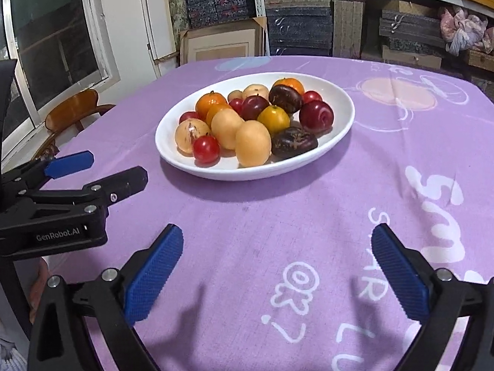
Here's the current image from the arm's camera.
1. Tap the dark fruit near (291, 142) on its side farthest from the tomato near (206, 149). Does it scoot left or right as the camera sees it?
left
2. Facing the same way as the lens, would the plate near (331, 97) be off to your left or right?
right
